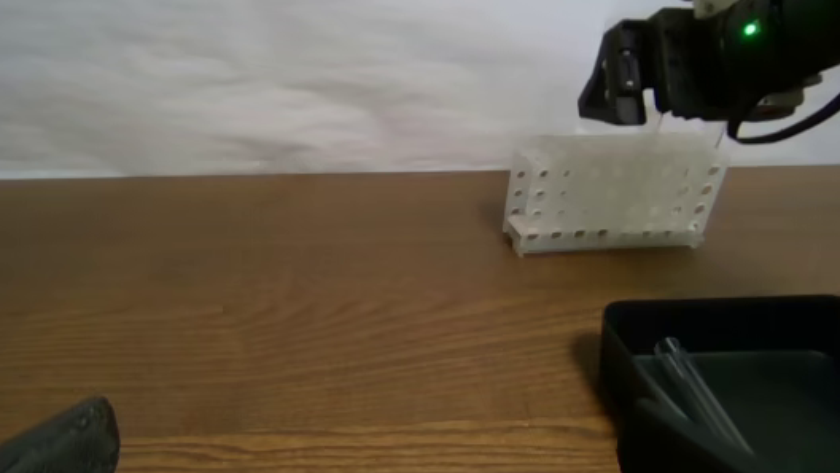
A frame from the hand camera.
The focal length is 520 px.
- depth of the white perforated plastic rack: 17.6 inches
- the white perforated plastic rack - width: 4.1 inches
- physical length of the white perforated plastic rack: 7.1 inches
